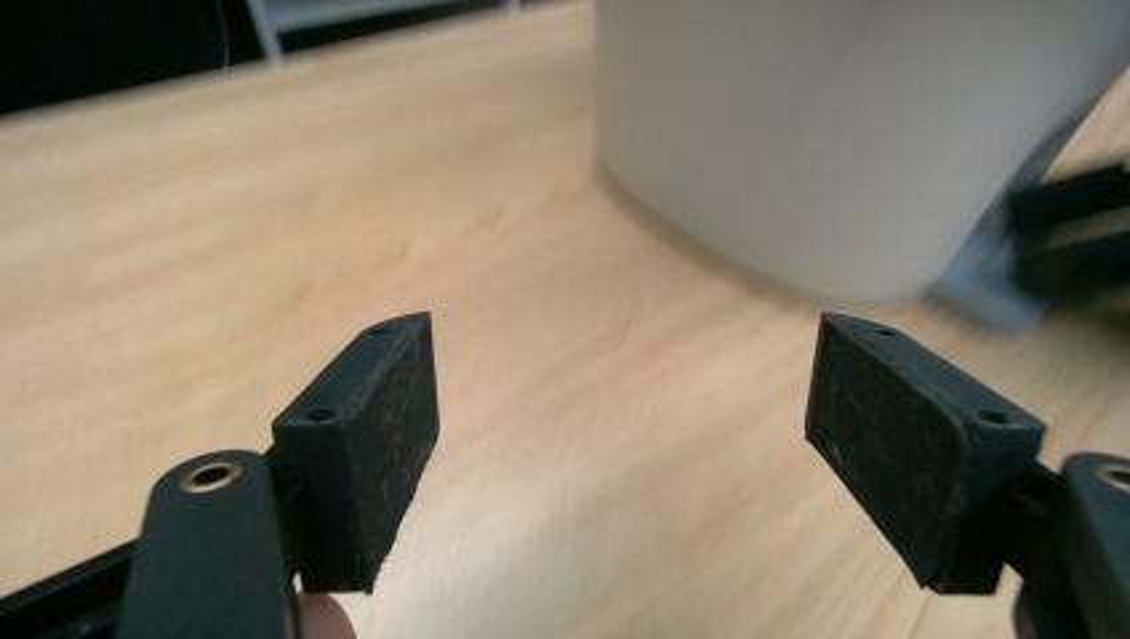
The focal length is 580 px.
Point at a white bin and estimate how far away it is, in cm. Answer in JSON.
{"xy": [854, 121], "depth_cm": 18.0}
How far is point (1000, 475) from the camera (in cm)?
6.5
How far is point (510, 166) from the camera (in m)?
0.297
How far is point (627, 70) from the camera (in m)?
0.239
